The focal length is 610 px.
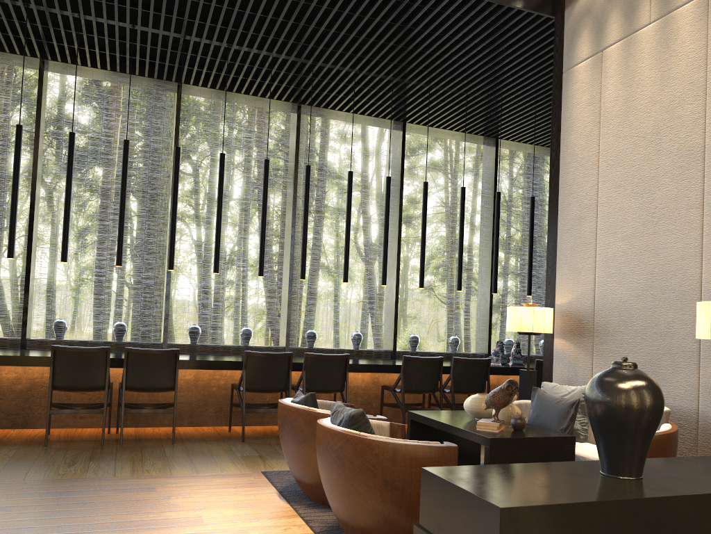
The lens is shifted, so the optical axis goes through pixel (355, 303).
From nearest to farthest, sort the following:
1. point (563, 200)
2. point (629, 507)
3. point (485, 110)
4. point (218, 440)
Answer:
point (629, 507) → point (563, 200) → point (218, 440) → point (485, 110)

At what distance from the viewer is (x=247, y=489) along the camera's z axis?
158 inches

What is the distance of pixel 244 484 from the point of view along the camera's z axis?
4136 mm

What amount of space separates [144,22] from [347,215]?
2915mm

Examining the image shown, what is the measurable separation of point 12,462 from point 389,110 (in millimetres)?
6194

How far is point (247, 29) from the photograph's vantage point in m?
6.17

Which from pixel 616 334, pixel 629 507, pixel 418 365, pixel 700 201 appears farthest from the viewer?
pixel 418 365

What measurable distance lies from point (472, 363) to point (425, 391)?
0.59 metres

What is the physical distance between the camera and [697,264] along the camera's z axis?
157 inches

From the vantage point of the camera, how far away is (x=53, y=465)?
173 inches

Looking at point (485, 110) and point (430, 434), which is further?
point (485, 110)

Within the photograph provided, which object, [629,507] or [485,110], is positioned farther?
[485,110]

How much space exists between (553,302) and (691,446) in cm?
171

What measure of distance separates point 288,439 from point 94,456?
6.31 ft

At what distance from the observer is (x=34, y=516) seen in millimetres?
3289

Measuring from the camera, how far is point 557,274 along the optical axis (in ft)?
17.3

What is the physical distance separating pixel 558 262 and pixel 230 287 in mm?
16340

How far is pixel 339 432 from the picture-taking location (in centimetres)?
291

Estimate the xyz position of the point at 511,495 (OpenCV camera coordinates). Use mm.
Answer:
(549, 675, 2166)

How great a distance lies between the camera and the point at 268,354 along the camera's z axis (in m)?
5.69

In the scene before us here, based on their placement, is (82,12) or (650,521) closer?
(650,521)

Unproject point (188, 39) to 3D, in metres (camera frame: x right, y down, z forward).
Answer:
(-1.85, -2.91, 6.79)

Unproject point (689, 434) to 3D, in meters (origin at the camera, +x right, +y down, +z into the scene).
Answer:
(2.16, 0.85, 3.97)
